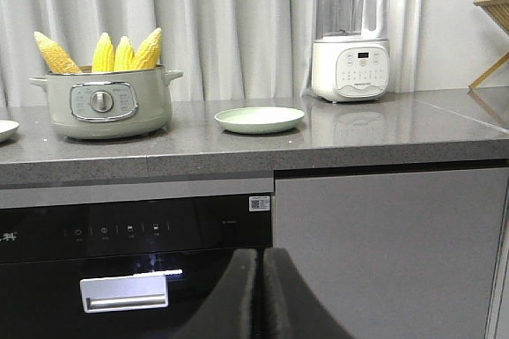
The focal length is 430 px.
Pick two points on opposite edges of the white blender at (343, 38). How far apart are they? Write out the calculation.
Real size ≈ 21.6 cm
Endpoints: (315, 38), (387, 38)
Apparent size = 387 − 315 = 72 px
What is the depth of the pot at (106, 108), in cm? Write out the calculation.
Real size ≈ 12.2 cm
Endpoints: (105, 73), (107, 138)
Apparent size = √((107 − 105)² + (138 − 73)²) = 65 px
Depth = focal length × real size ÷ apparent size = 430 × 12.2 ÷ 65 = 80.7 cm
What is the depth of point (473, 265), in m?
0.904
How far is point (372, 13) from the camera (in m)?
1.183
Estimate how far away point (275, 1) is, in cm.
128.4
